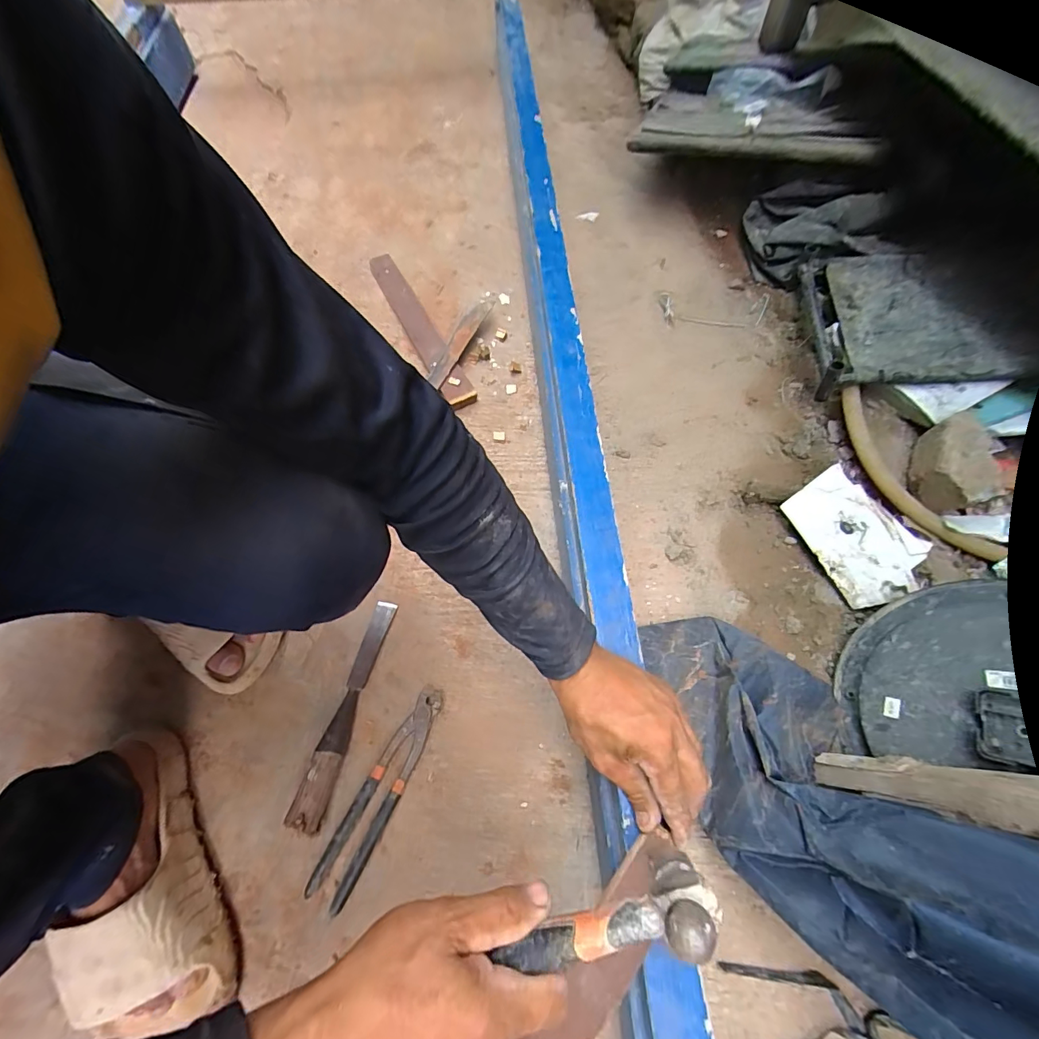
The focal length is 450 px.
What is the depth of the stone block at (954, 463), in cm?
55.1
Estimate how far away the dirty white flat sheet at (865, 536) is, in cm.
56.1
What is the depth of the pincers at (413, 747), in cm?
48.8
